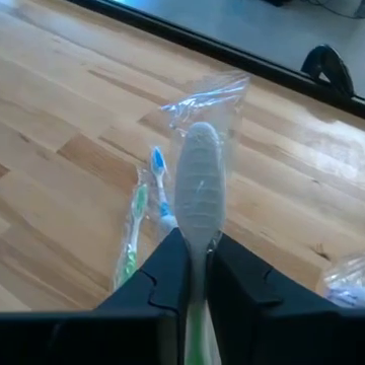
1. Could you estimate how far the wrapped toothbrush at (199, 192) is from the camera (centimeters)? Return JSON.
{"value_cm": 9.7}
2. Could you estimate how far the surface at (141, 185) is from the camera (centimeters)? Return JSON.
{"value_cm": 33.3}
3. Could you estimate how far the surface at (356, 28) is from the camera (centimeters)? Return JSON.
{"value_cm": 251.6}
